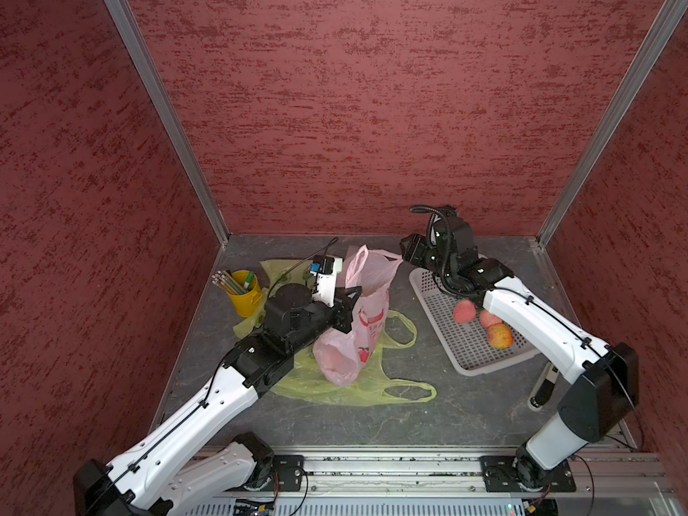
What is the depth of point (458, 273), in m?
0.618
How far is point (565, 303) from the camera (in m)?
1.114
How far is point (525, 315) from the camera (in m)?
0.516
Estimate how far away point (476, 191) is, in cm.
110.3
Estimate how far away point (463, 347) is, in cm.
95.0
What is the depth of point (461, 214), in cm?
118.8
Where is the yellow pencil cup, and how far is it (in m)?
(247, 303), 0.955 m
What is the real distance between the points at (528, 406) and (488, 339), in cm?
19.0
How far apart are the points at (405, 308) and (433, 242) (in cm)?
36.1
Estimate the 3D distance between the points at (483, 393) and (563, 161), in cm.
73.9
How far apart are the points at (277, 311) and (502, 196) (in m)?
0.911
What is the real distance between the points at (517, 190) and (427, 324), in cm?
56.7
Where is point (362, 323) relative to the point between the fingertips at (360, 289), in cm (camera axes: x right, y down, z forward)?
0.2, 7.6, 3.0
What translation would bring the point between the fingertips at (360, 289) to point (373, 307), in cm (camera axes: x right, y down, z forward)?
2.7, 4.6, 7.0
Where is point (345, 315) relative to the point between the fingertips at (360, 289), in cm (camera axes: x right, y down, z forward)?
-2.5, 4.1, -9.7
